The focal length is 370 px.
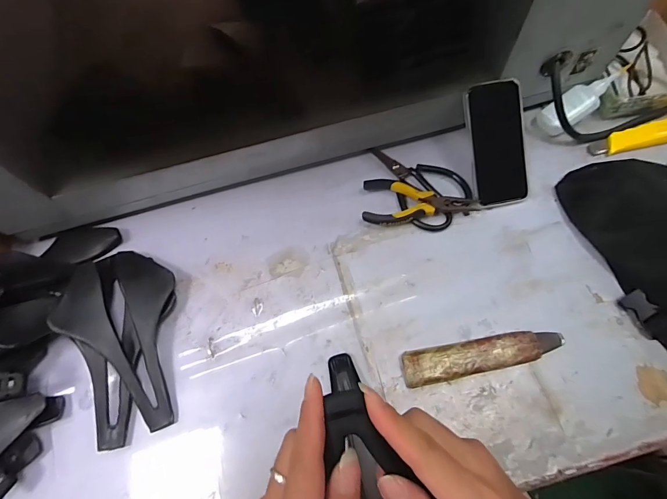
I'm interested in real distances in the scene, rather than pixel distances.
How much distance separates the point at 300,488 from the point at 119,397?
33.2 centimetres

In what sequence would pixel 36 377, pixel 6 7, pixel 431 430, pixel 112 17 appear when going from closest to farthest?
1. pixel 431 430
2. pixel 36 377
3. pixel 6 7
4. pixel 112 17

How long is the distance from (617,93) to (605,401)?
454 millimetres

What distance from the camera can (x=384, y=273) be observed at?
1.624 feet

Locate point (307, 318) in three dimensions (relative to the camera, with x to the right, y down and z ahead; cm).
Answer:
(-3.4, 9.0, 47.7)

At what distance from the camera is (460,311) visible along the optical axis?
18.51 inches

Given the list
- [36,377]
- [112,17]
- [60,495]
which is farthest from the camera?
[112,17]

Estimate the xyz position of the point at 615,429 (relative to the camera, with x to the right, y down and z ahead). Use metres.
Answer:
(0.317, 0.203, 0.412)

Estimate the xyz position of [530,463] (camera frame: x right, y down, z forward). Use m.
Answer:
(0.212, 0.231, 0.395)

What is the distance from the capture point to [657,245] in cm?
44.6

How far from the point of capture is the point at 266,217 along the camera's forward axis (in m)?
0.54

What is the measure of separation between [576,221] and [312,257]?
36.6cm

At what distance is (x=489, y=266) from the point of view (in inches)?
19.26

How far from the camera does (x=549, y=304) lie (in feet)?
1.54

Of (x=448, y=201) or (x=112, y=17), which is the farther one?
(x=112, y=17)

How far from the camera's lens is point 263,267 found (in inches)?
20.02

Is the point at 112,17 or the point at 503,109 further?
the point at 112,17

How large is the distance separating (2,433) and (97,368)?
10.9 centimetres

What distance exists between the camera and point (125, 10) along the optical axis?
62.3cm

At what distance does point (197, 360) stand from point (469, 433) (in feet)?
1.09

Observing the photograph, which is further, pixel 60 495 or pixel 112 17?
pixel 112 17

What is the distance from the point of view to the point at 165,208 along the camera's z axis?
1.836 ft

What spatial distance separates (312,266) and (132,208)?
271mm
